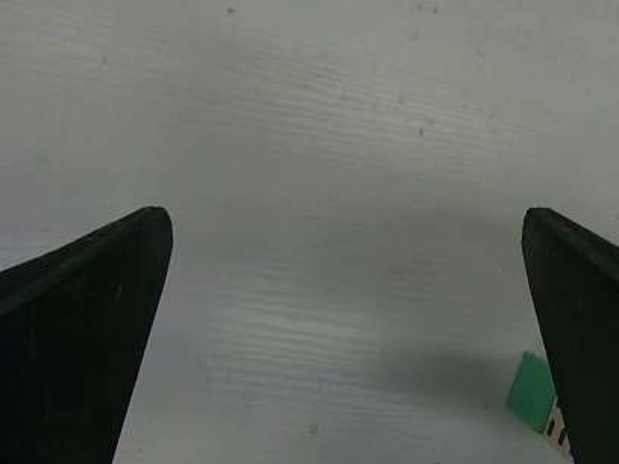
Query: Which gripper side, left or right, should face the green block seen at (531,398) for a sideways push, as the camera sees it?
(1) right
(2) left
Result: 1
Query: If this photo were cut into a left photo and a right photo, which one, right or left, would the green block seen at (531,398) mostly be missing from?
(1) right
(2) left
Result: 2
